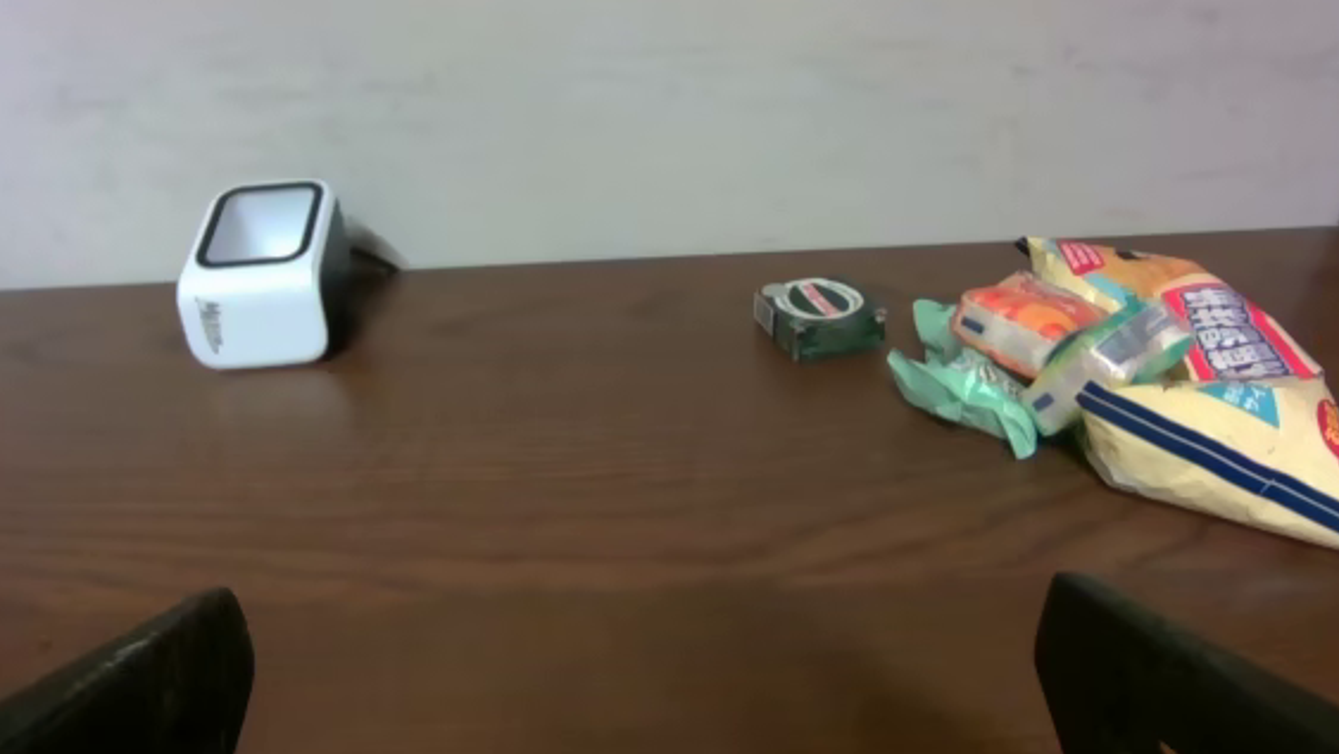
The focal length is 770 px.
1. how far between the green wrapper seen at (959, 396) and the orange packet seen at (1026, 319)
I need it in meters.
0.051
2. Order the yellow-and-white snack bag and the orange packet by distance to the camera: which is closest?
yellow-and-white snack bag
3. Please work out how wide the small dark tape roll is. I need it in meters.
0.076
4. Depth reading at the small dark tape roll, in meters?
0.478
